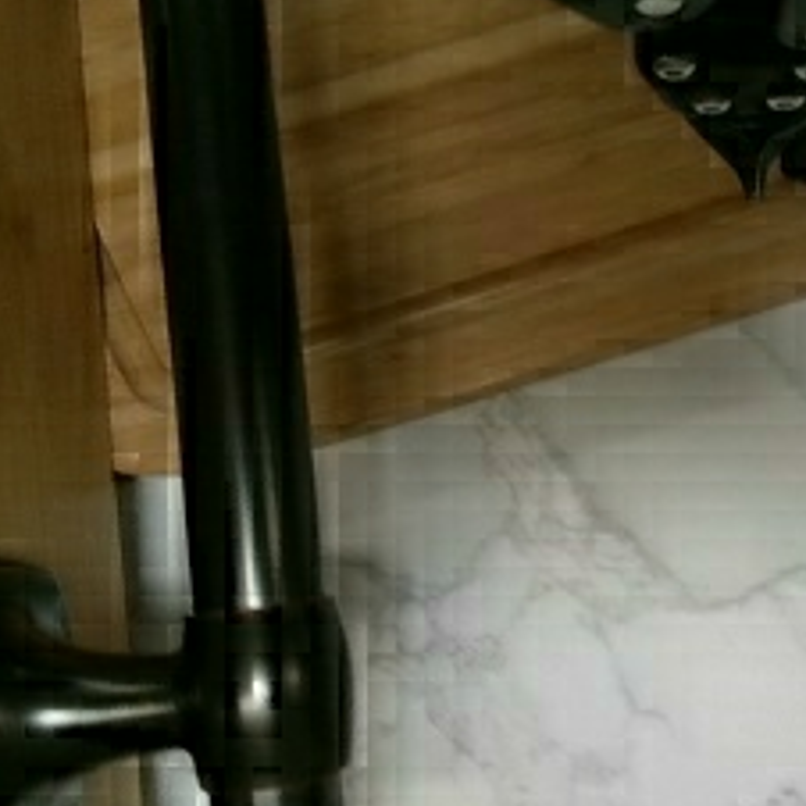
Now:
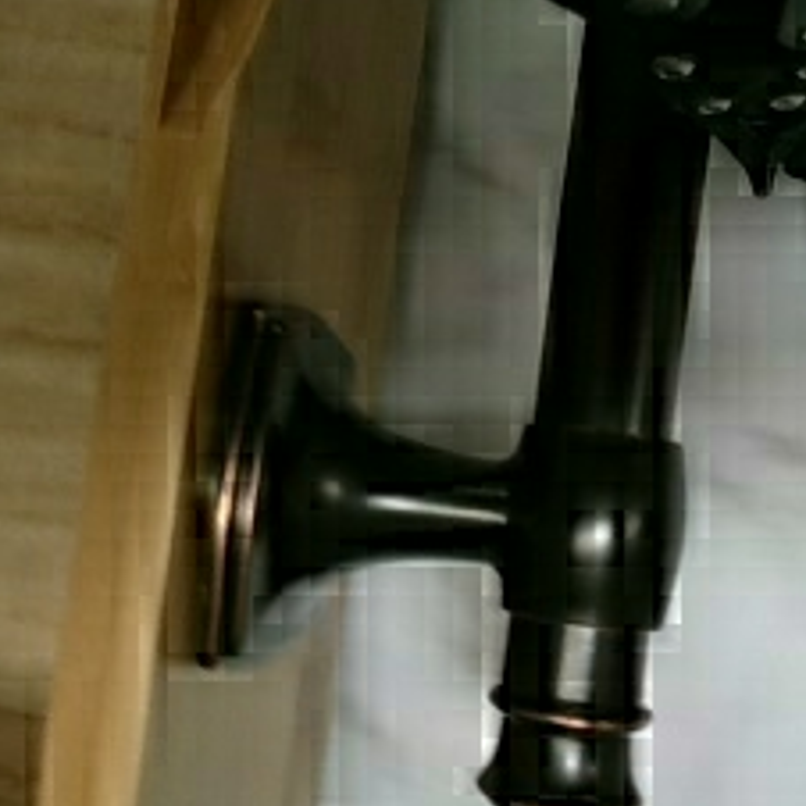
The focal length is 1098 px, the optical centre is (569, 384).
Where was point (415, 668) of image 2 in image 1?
out of view
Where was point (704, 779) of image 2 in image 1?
out of view
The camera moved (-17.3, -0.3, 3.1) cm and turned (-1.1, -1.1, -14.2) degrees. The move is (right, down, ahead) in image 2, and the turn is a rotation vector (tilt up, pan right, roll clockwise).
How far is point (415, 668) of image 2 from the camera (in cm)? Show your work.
Same point in image 1: out of view, so can't triangulate
Estimated depth ≈ 24.8 cm
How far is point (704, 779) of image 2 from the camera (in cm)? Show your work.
Same point in image 1: out of view, so can't triangulate
Estimated depth ≈ 23.7 cm
